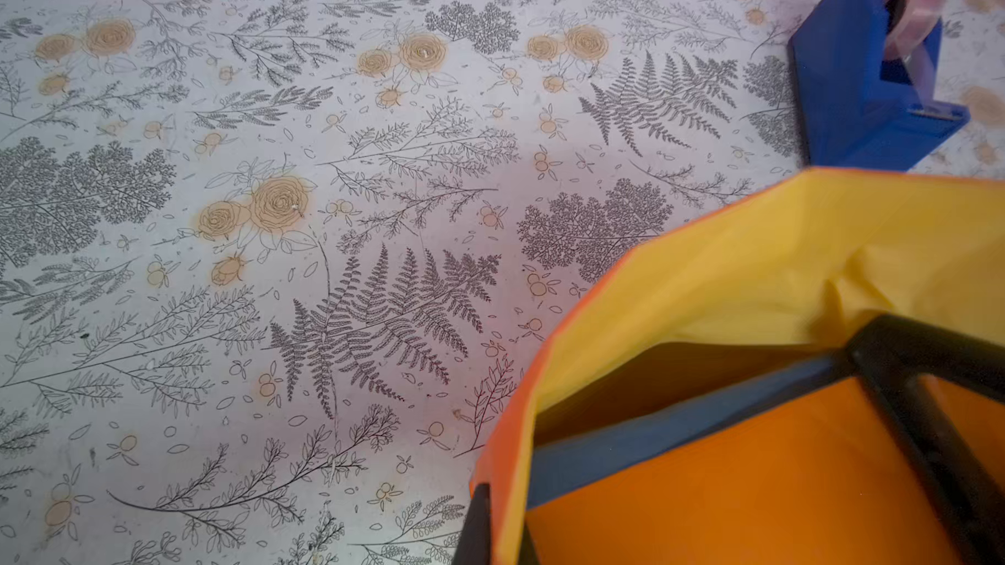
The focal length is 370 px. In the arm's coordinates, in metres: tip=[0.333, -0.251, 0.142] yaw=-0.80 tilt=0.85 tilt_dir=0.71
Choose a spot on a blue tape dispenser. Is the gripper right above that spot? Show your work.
Blue tape dispenser: at (865, 46)
Spot straight below the gripper: (484, 468)
Offset right in the picture ≈ 0.266 m
Offset up in the picture ≈ 0.255 m
Picture right, in the arm's axes = (cos(yaw), sin(yaw)) = (cos(-0.80), sin(-0.80)) = (0.697, -0.717)
Picture up, in the arm's axes = (-sin(yaw), cos(yaw)) = (0.717, 0.697)
Move = offset right × picture right + offset up × picture up = 0.266 × (0.697, -0.717) + 0.255 × (0.717, 0.697) = (0.368, -0.013) m
Target = tip + move = (0.333, -0.251) + (0.368, -0.013) = (0.701, -0.264) m
Distance to move = √(0.368² + (-0.013)²) = 0.368 m
Lined up (within 0.02 m)? 0.368 ≥ 0.02, so no
